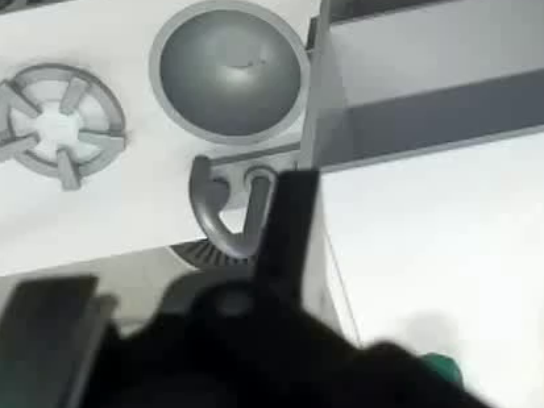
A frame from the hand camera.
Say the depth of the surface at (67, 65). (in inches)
39.0 inches.
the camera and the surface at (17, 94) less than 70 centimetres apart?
No.
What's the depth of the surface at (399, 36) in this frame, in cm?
75.5 centimetres.
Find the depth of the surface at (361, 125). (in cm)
77.2 centimetres.
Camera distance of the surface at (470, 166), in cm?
57.6 centimetres.
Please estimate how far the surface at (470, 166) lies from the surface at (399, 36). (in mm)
212 millimetres.
